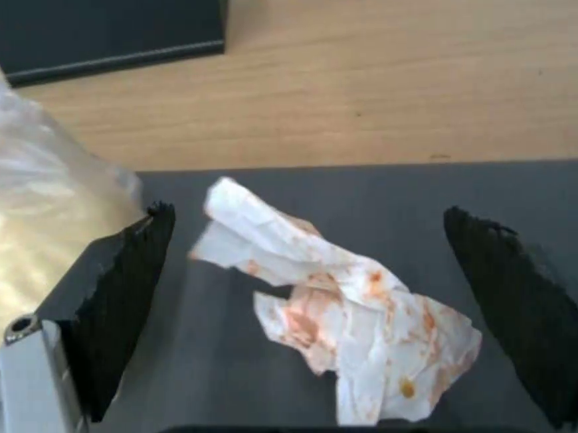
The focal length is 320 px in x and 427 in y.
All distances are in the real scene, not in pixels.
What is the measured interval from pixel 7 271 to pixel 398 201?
0.537 ft

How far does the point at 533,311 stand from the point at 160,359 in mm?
124

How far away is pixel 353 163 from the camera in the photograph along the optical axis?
0.639 feet

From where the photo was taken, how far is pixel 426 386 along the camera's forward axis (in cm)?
10.4

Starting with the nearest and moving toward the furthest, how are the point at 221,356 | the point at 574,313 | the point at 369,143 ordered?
the point at 574,313, the point at 221,356, the point at 369,143

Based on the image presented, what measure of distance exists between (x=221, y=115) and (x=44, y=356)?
0.192 metres

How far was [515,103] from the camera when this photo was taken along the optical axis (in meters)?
0.209

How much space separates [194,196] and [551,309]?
0.519 feet

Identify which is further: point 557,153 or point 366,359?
point 557,153

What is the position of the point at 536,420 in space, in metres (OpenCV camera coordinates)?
(0.083, 0.052, 0.110)

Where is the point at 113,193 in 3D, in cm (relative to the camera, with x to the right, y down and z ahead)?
(-7.3, -0.7, 13.3)

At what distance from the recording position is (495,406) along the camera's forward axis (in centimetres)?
11.2

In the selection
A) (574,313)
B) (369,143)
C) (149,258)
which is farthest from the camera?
(369,143)

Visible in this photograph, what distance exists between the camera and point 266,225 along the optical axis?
11.8 centimetres

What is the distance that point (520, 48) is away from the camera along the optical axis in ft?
0.808

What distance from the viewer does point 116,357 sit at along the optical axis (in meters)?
0.083

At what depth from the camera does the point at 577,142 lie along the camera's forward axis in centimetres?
18.3

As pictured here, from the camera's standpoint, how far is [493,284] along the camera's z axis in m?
0.097

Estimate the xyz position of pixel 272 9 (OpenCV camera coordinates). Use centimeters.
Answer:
(-1.8, -16.9, 34.9)

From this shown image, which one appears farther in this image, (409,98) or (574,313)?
(409,98)

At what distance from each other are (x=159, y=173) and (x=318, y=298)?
0.416 ft

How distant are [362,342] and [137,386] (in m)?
0.085

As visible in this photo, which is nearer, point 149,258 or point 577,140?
point 149,258
